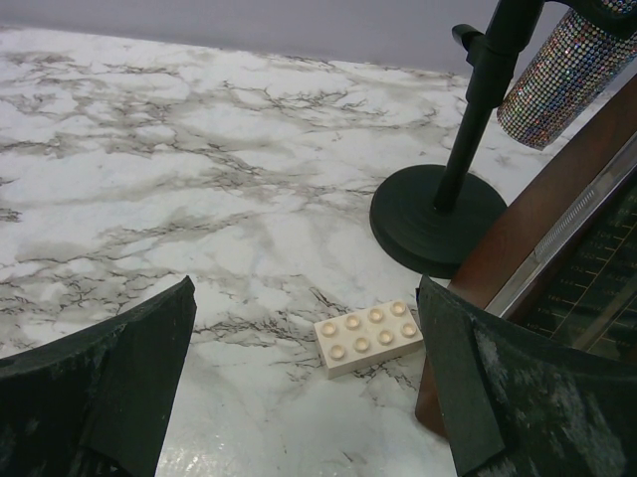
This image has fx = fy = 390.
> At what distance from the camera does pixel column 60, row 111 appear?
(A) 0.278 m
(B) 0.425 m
B
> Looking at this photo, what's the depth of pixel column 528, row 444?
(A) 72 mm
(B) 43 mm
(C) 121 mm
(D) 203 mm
A
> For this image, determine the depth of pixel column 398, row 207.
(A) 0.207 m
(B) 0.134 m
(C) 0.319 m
C
